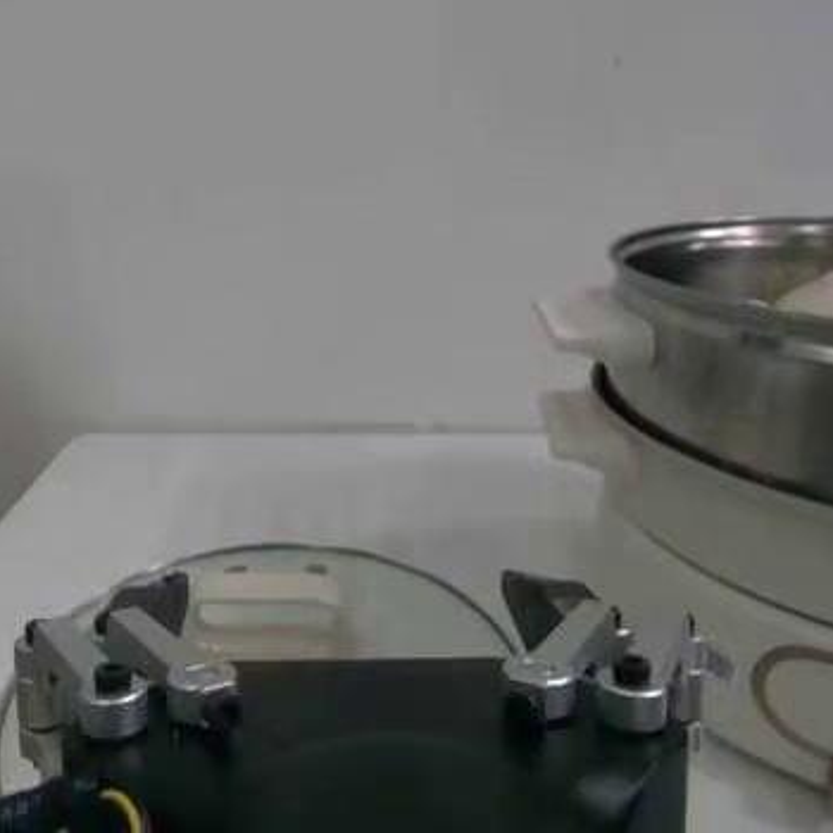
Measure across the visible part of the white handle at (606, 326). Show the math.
Physical size ≈ 4.9 cm
Endpoints: (543, 326), (648, 326)
Apparent size = 648 - 543 = 105 px
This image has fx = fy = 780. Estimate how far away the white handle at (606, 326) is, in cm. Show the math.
Depth = focal length × physical size / apparent size = 780 × 4.9 / 105 = 36.4 cm
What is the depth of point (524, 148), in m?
0.66
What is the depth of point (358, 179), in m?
0.68
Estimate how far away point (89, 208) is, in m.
0.71
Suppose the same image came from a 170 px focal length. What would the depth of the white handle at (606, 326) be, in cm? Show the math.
Depth = focal length × physical size / apparent size = 170 × 4.9 / 105 = 7.9 cm
